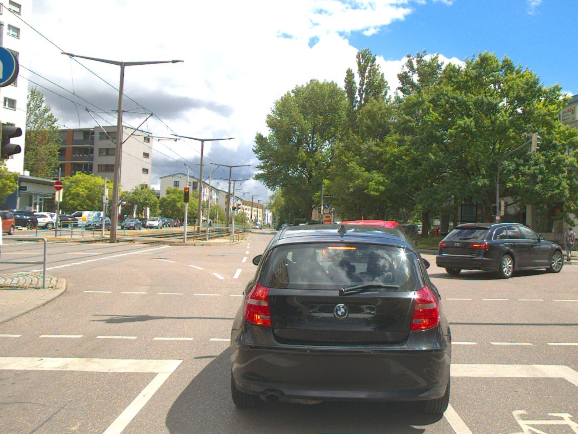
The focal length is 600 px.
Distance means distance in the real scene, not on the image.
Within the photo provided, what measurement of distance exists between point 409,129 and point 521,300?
125 feet

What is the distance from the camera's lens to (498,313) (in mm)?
9592

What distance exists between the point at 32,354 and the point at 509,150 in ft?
109

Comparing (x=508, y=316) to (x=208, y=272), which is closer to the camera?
(x=508, y=316)

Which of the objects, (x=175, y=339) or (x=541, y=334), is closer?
(x=175, y=339)

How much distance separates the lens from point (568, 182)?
35.6m

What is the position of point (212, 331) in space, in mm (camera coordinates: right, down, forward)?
(-1006, 1434, 7906)

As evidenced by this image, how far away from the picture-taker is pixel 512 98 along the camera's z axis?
35880 mm

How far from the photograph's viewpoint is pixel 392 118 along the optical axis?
49.1m

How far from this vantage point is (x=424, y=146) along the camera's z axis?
3967 centimetres

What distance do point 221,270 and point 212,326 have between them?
863cm

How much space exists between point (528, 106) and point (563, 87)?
7.59 ft

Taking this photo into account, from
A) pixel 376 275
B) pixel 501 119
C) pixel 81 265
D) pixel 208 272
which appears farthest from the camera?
pixel 501 119

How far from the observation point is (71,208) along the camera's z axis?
6968 cm

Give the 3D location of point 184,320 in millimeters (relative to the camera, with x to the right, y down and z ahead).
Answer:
(-1530, 1440, 8815)

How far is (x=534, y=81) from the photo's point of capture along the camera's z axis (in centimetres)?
3533

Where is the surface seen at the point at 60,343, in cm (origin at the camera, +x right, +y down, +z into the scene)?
(-266, 141, 708)

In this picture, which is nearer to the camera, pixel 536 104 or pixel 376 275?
pixel 376 275

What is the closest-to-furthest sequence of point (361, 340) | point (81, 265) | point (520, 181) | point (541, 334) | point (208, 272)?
point (361, 340), point (541, 334), point (208, 272), point (81, 265), point (520, 181)

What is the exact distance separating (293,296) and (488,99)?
115 feet

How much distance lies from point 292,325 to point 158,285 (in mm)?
9301

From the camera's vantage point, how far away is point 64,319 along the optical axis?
8789 millimetres

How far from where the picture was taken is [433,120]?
132 feet
